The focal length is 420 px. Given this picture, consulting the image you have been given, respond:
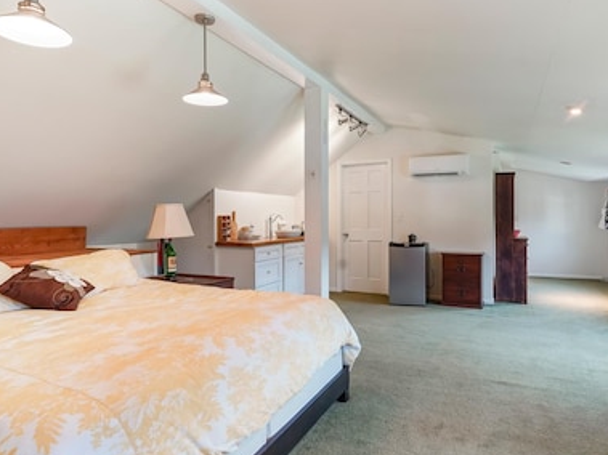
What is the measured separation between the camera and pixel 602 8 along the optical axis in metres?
1.86

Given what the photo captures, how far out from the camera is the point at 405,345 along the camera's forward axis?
417 centimetres

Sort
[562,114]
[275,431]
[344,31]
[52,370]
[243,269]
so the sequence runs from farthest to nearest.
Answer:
[243,269] → [562,114] → [344,31] → [275,431] → [52,370]

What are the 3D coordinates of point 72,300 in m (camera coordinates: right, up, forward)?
(-1.39, -0.43, 2.63)

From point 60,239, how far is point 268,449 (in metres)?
2.76

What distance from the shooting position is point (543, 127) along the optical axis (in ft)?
14.5

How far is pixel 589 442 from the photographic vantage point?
2.41m

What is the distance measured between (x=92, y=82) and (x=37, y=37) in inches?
43.5

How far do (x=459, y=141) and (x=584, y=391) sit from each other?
392 cm

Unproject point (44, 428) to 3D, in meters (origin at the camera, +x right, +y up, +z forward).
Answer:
(-0.70, -0.54, 1.19)

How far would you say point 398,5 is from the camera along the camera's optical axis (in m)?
2.17

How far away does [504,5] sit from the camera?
2007 mm

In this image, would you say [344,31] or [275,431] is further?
[344,31]

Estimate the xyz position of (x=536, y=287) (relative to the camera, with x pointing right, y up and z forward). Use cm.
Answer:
(405, -103, 728)

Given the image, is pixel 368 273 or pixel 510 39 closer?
pixel 510 39

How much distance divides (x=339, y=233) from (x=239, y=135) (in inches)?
123

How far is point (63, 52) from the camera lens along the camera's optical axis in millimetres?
2326

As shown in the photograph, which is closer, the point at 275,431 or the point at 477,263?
the point at 275,431

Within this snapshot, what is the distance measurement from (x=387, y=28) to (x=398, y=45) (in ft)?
0.97

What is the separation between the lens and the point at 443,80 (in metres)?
3.39

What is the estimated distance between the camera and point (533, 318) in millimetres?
5165

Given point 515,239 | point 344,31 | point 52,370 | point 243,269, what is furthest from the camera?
point 515,239

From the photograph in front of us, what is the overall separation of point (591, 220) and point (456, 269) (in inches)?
170
